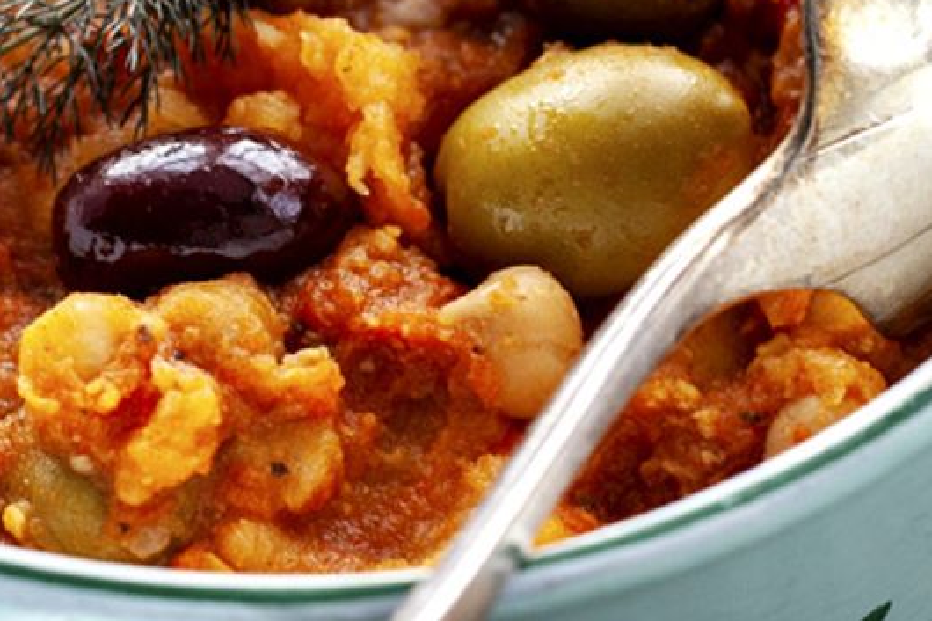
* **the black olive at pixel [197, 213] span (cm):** 2.2
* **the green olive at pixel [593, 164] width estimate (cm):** 1.8
